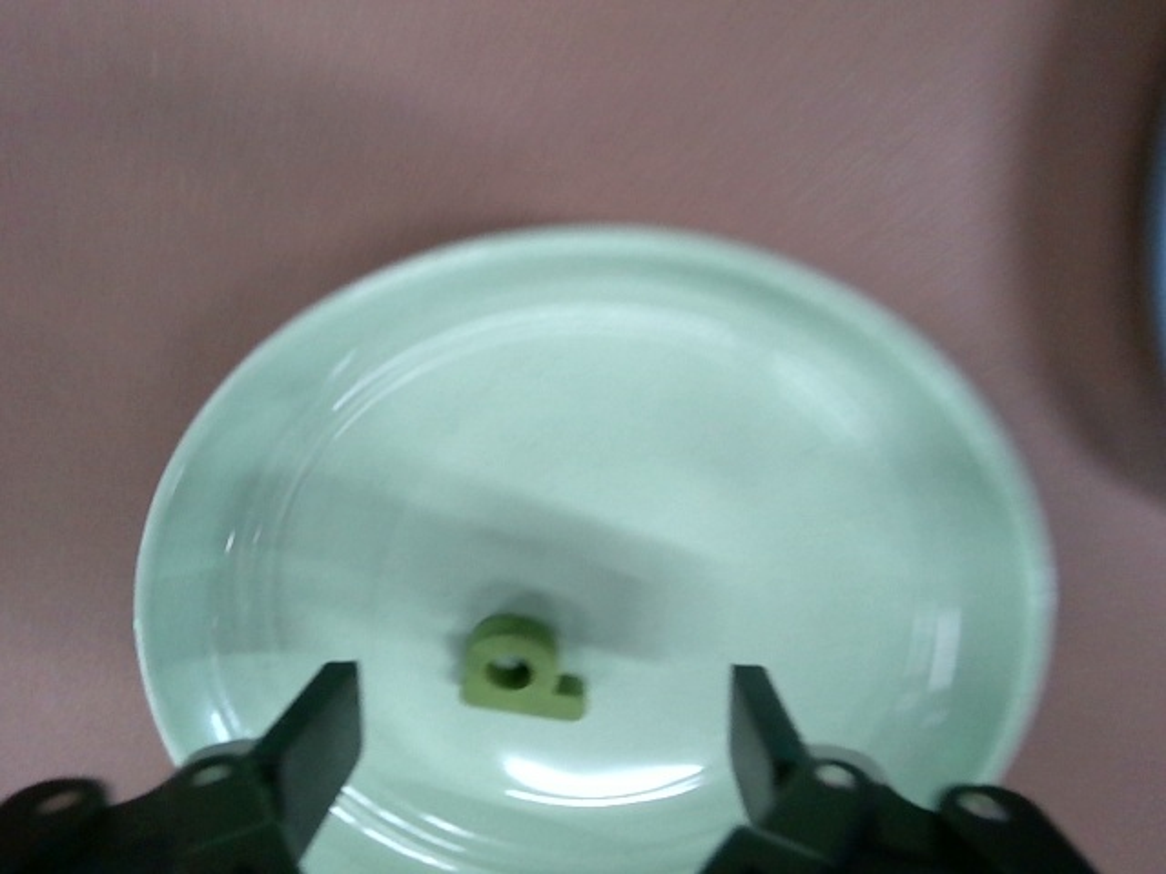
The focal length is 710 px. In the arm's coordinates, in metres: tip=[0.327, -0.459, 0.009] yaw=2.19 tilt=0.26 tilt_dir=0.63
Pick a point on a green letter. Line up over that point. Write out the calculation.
Green letter: pixel (520, 663)
Spot straight below the gripper: (545, 694)
Offset right in the picture ~ -0.006 m
Offset up in the picture ~ 0.003 m
Picture right, in the arm's axes = (cos(yaw), sin(yaw)) = (cos(2.19), sin(2.19)) = (-0.580, 0.814)
Picture up, in the arm's axes = (-sin(yaw), cos(yaw)) = (-0.814, -0.580)
Move = offset right * picture right + offset up * picture up = -0.006 * (-0.580, 0.814) + 0.003 * (-0.814, -0.580) = (0.001, -0.007) m
Goal = tip + move = (0.327, -0.459) + (0.001, -0.007) = (0.328, -0.466) m
Distance to move = sqrt(0.001**2 + (-0.007)**2) = 0.007 m
Already lined up (within 0.02 m)? 0.007 < 0.02, so yes
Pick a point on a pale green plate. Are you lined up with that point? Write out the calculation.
Pale green plate: pixel (602, 399)
Spot straight below the gripper: (545, 694)
Offset right in the picture ~ 0.015 m
Offset up in the picture ~ 0.071 m
Picture right, in the arm's axes = (cos(yaw), sin(yaw)) = (cos(2.19), sin(2.19)) = (-0.580, 0.814)
Picture up, in the arm's axes = (-sin(yaw), cos(yaw)) = (-0.814, -0.580)
Move = offset right * picture right + offset up * picture up = 0.015 * (-0.580, 0.814) + 0.071 * (-0.814, -0.580) = (-0.066, -0.029) m
Goal = tip + move = (0.327, -0.459) + (-0.066, -0.029) = (0.261, -0.488) m
Distance to move = sqrt((-0.066)**2 + (-0.029)**2) = 0.072 m
Lined up (within 0.02 m)? 0.072 >= 0.02, so no
